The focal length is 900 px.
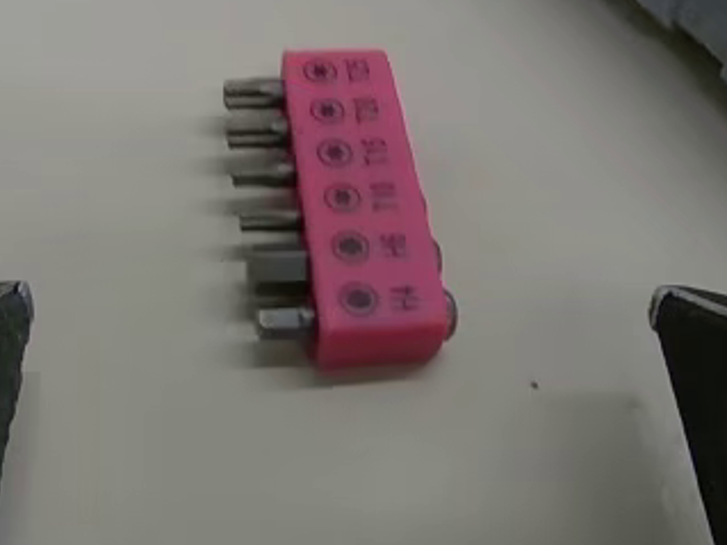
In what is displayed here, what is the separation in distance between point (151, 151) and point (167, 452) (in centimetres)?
4.3

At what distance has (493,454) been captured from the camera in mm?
101

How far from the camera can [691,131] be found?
135mm

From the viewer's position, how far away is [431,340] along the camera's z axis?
0.339ft

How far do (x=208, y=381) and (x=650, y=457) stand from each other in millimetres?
51

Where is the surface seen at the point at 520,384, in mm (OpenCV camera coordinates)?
(19, 13, 107)

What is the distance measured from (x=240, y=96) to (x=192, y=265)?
2.7 cm

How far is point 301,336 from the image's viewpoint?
0.105m

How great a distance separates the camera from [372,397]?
104 mm

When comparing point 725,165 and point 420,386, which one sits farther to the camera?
point 725,165

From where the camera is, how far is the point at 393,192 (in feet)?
0.363

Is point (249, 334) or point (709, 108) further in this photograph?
point (709, 108)

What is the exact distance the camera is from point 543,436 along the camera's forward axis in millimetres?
103

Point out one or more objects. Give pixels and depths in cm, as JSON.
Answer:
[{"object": "pink plastic bit holder", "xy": [368, 197], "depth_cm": 11.0}]

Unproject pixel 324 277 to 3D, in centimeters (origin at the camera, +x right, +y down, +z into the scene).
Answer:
(-0.4, 0.0, 10.3)

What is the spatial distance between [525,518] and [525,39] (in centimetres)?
7.9

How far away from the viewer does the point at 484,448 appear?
0.334 feet

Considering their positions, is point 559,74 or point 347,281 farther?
point 559,74
